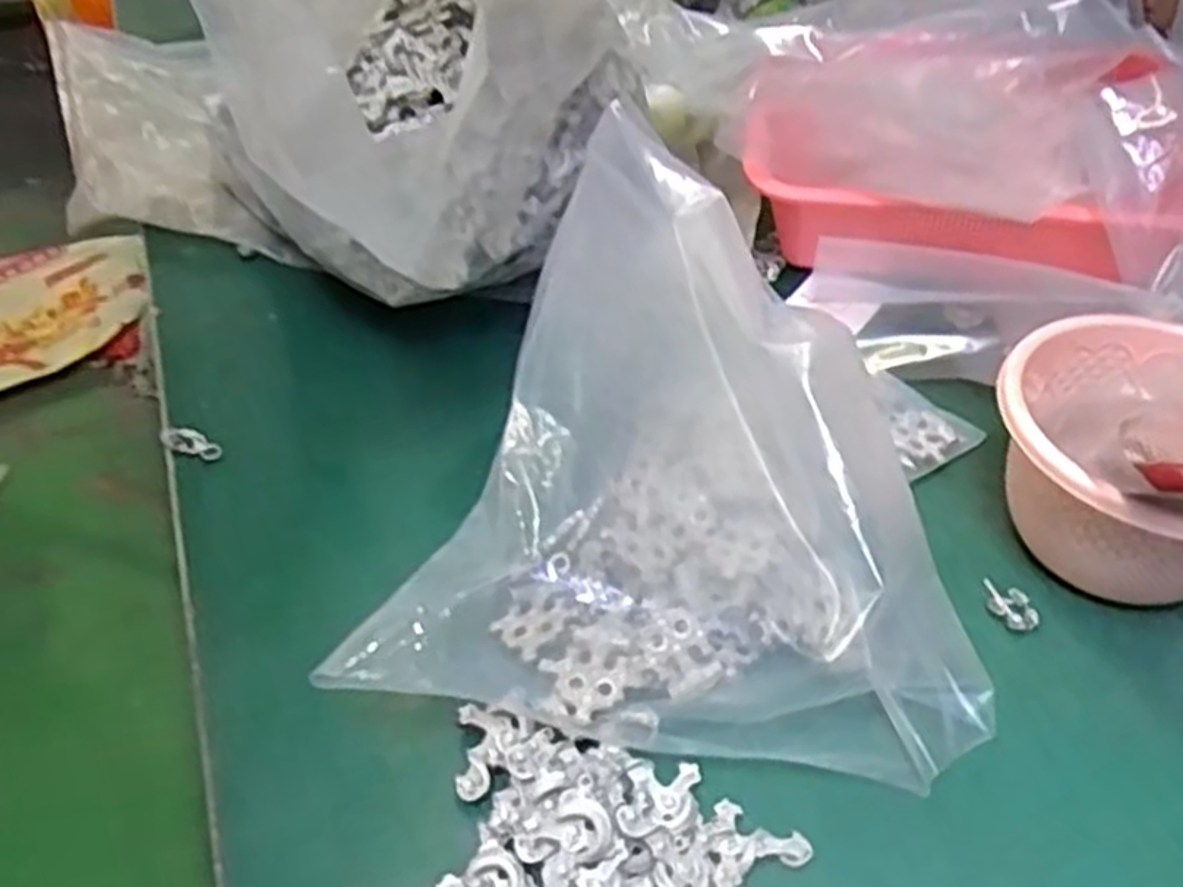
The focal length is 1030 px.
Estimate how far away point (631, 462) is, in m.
0.43
